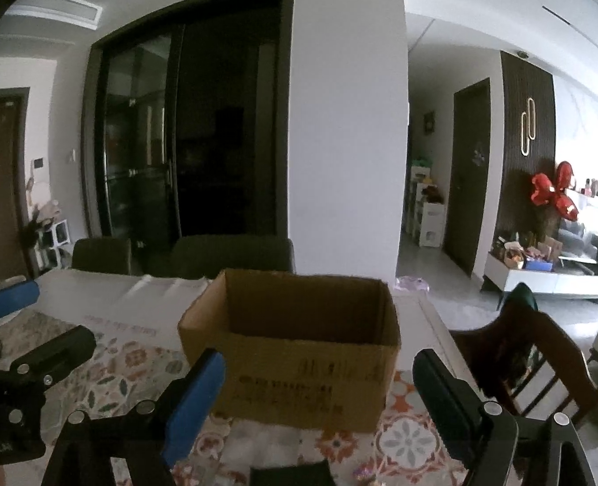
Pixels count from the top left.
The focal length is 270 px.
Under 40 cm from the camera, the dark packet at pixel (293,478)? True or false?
true
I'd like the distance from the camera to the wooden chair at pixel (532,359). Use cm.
42 cm
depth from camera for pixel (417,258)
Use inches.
118 in
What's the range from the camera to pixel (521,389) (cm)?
36 cm
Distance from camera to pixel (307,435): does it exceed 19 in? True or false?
false
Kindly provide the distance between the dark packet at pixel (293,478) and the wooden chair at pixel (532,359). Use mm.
590 mm
